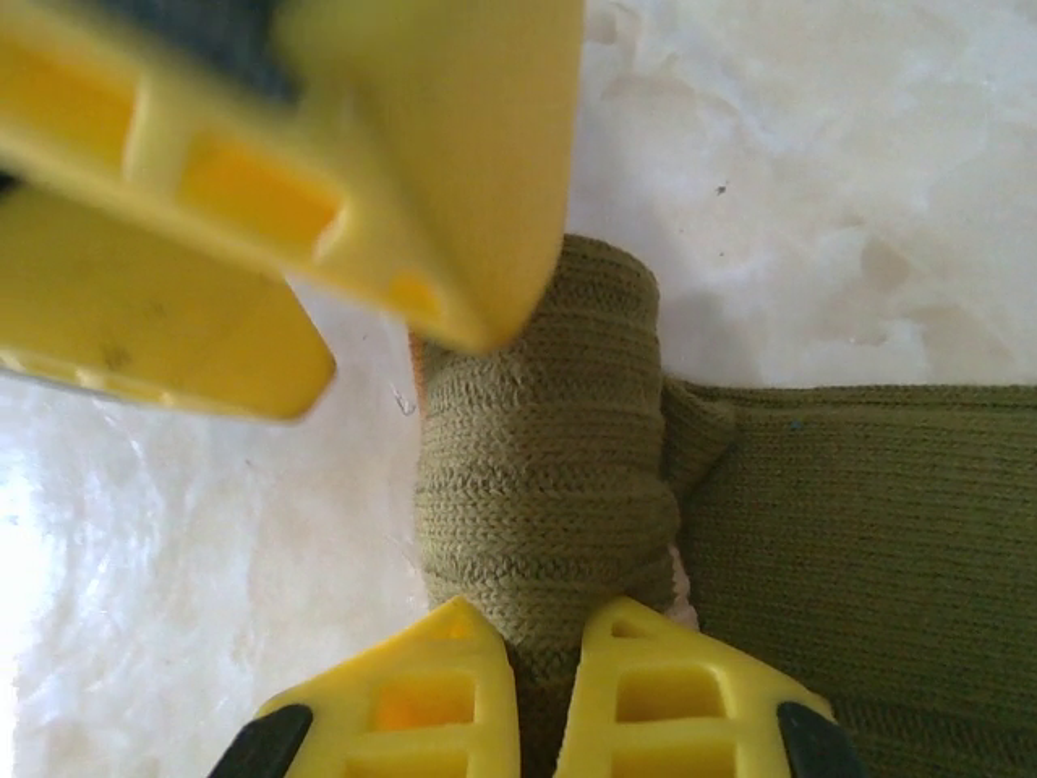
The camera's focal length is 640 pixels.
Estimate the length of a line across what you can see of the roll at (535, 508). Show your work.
True size: about 3.8 cm
Opposite edges: (415, 523), (672, 493)
Size in pixels = sqrt((672 - 415)^2 + (523 - 493)^2) = 259 px
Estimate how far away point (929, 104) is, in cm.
12.5
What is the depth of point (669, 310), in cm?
13.1
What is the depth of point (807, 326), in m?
0.119
